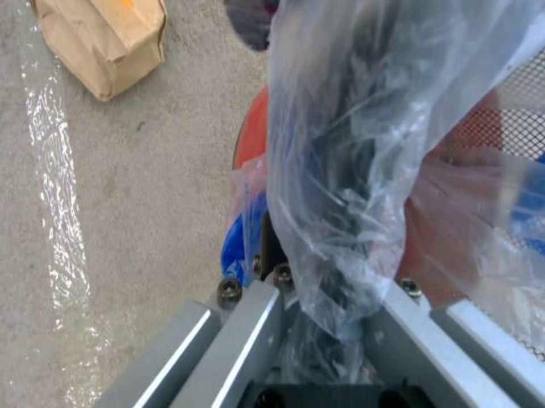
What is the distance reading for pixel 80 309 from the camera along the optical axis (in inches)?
14.48

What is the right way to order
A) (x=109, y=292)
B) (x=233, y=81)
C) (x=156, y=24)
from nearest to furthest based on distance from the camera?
(x=156, y=24) → (x=109, y=292) → (x=233, y=81)

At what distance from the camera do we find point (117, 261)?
1.258ft

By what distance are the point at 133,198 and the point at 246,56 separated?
237 mm

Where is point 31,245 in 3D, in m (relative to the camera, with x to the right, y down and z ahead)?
(-0.305, 0.041, 0.349)

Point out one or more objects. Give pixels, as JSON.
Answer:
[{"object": "clear liner bag", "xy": [340, 170]}, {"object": "red bin wall", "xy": [252, 134]}]

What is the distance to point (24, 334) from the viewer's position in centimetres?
34.7

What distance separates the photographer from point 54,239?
35.7 centimetres

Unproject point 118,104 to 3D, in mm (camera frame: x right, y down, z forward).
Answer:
(-213, -103, 382)

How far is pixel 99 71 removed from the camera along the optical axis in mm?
343

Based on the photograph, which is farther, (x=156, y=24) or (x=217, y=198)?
(x=217, y=198)

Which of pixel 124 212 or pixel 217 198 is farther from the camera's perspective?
pixel 217 198

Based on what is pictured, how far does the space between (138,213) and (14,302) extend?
16.3cm

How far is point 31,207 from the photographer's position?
34.8 centimetres

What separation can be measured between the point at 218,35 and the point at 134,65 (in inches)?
5.29

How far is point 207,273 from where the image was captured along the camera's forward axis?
1.404ft

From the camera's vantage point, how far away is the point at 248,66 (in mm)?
447

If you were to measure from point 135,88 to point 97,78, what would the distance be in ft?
0.166
